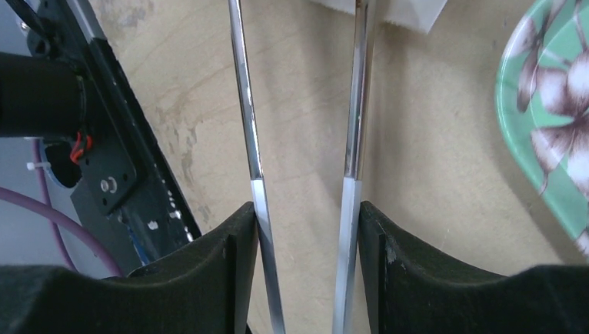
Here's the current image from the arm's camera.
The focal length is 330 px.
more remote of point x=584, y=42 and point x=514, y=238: point x=514, y=238
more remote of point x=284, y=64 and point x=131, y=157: point x=131, y=157
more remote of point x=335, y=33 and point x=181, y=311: point x=335, y=33
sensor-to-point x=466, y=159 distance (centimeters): 14.1
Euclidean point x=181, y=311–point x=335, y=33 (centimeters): 15.0
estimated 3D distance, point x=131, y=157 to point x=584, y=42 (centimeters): 27.5
